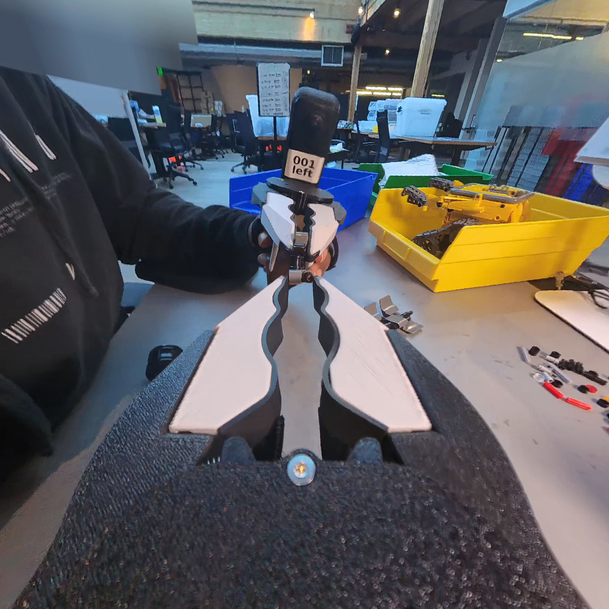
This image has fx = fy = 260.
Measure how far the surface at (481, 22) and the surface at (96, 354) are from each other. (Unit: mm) Approximately 7704 mm.
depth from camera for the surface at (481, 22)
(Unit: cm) Somewhere near 470.3 cm.
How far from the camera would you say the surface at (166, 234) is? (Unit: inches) 14.0 in or so.
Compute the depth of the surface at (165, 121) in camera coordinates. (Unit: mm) About 3756 mm from the camera.
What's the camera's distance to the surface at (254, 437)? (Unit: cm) Depth: 7.2 cm.
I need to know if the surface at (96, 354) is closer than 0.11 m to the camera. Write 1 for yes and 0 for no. 0
